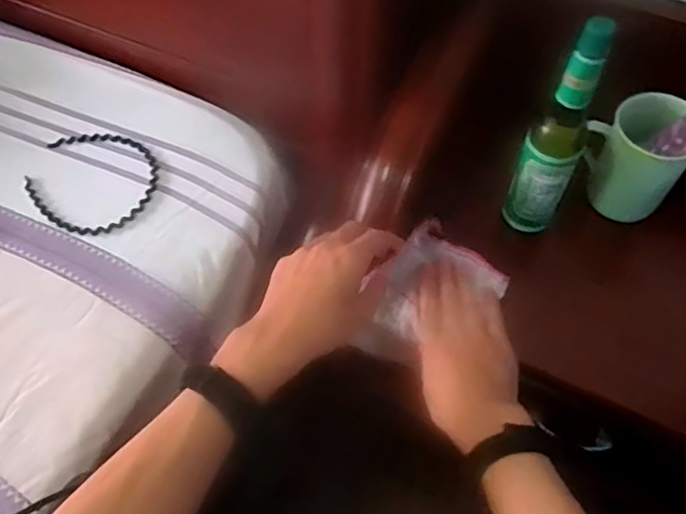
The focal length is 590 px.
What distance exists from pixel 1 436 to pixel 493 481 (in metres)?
0.405

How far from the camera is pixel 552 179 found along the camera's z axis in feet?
1.748

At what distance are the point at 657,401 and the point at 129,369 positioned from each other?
2.146ft

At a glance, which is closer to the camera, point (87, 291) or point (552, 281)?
point (87, 291)

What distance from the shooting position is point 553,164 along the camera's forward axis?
52.0 cm

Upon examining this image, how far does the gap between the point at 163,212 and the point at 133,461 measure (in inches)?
12.21

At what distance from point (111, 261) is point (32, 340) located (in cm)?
10.1

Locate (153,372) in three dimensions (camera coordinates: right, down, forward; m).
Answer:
(-0.170, 0.105, 0.533)

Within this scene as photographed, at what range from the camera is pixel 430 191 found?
2.297ft

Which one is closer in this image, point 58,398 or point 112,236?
point 58,398

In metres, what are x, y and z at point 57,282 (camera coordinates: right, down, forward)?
(-0.274, 0.025, 0.573)

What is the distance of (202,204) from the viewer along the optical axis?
1.985ft

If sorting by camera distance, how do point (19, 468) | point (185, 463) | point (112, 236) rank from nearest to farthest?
point (185, 463) < point (19, 468) < point (112, 236)

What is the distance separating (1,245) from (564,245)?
27.07 inches

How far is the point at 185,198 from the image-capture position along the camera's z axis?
617mm

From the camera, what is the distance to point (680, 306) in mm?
769

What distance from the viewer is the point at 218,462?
384 millimetres

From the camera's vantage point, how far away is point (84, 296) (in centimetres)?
56.4

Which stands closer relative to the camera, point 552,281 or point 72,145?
point 72,145

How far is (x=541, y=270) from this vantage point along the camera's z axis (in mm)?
836

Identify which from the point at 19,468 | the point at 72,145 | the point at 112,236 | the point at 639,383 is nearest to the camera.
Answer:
the point at 19,468

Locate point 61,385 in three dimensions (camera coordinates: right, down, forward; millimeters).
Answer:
(-248, 114, 523)

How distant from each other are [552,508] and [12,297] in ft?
1.665
